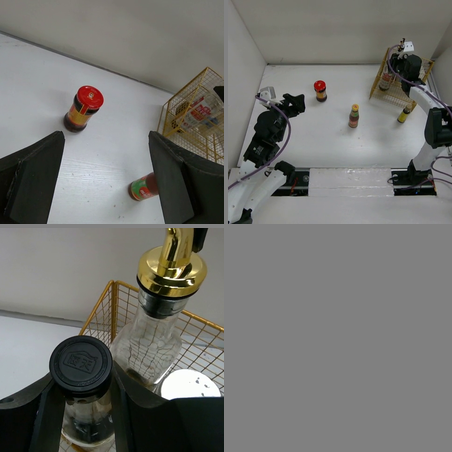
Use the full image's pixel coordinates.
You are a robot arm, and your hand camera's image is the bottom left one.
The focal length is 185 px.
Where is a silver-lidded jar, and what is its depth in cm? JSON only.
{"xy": [186, 384], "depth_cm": 18.4}
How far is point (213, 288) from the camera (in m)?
0.330
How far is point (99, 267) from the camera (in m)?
0.342
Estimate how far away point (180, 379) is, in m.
0.187
